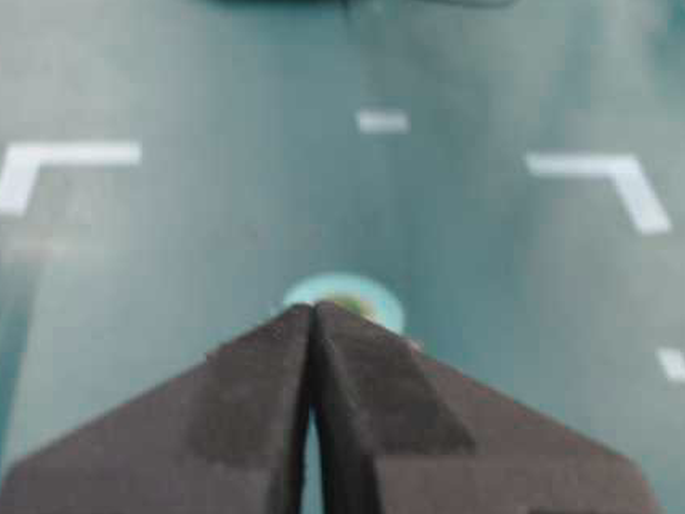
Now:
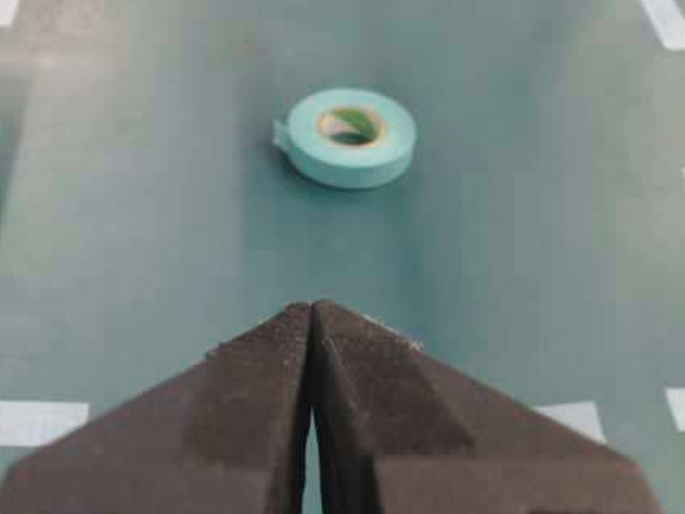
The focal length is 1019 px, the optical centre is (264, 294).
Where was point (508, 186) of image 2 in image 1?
[492, 370]
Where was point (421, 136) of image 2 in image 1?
[408, 324]
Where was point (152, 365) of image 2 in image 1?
out of view
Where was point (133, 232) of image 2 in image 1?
hidden
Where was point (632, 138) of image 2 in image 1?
[610, 321]
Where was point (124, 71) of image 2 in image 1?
[129, 255]
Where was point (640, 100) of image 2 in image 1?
[617, 282]
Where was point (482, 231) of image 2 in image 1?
hidden
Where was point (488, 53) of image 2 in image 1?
[473, 236]
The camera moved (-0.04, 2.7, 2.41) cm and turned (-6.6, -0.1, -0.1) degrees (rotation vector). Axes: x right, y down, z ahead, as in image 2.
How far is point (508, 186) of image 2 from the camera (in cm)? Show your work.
Same point in image 1: (492, 370)
Lens distortion: small
Corrected for the turn = (492, 370) rotated by (6.6, 0.1, 0.1) degrees = (493, 253)
Shift in y = 253 − 186 = 67 px
Pixels from centre = 253 − 294 = -41 px
Depth = (focal length × move down − pixels from centre × move ahead) / shift = (1019 × 2.7 − (-41) × 2.41) / 67 = (2751.3 − (-98.81)) / 67 = 2850.11 / 67 = 42.5 cm
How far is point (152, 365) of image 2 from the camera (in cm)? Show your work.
Same point in image 1: out of view, so can't triangulate
Depth by eye ≈ 34.7 cm
